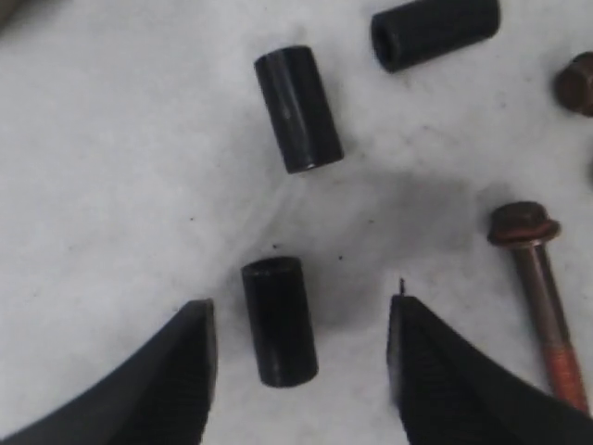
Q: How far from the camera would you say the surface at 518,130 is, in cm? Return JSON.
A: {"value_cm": 14.9}
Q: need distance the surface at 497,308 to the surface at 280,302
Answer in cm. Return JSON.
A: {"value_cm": 7.3}
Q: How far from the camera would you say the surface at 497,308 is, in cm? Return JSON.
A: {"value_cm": 15.0}
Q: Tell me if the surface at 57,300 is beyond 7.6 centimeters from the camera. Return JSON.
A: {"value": true}
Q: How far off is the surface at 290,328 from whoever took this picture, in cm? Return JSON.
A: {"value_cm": 12.9}
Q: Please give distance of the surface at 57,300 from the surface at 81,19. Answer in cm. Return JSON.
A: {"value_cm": 8.2}
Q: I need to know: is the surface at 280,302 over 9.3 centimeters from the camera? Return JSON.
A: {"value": true}
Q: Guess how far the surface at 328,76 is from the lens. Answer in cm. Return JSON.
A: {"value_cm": 14.2}
